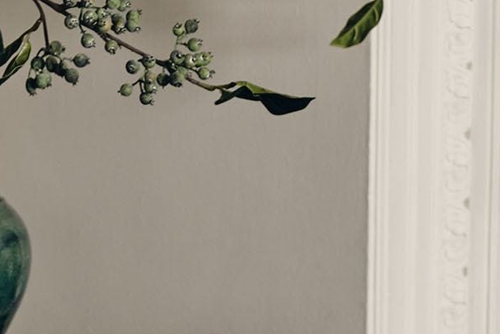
(1) please estimate depth for the dark green leaf at pixel [262, 97]
Give it in meters. Roughly is fine.
Solution: The depth is 1.8 metres.
